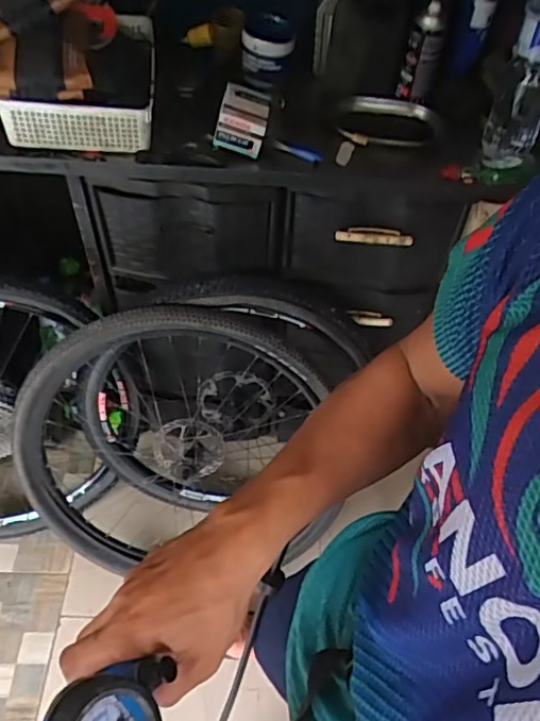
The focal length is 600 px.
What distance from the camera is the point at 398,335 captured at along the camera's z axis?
1.243m

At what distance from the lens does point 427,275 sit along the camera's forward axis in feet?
3.723

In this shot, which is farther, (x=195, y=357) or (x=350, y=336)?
(x=195, y=357)

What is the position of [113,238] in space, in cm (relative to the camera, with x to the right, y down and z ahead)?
(-29.5, -22.9, 115.8)

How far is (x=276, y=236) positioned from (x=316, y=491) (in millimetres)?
772

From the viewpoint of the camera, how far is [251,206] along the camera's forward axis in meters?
1.078

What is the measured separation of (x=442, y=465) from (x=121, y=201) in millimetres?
905

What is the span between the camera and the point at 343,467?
0.450 m

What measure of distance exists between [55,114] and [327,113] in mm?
478

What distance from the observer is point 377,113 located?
115.9 centimetres

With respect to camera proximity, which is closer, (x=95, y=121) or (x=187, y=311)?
(x=95, y=121)

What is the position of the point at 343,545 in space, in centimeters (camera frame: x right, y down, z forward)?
(7.2, 17.9, 57.7)

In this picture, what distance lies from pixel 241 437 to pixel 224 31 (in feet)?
2.613

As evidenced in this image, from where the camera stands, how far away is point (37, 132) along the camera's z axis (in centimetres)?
101.1

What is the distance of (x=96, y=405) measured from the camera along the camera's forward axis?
1273 millimetres

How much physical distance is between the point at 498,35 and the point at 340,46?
0.320m

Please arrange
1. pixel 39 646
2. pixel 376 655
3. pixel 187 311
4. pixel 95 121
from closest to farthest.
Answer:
pixel 376 655
pixel 95 121
pixel 187 311
pixel 39 646

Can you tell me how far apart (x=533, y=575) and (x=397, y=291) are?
0.988m

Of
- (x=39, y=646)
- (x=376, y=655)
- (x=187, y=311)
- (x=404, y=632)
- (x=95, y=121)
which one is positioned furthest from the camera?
(x=39, y=646)

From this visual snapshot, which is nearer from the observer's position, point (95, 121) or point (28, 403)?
point (95, 121)

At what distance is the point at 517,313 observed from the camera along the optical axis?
0.297 meters

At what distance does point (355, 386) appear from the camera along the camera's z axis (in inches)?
18.93

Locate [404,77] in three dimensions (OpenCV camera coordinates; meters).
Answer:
(0.253, -0.531, 1.140)
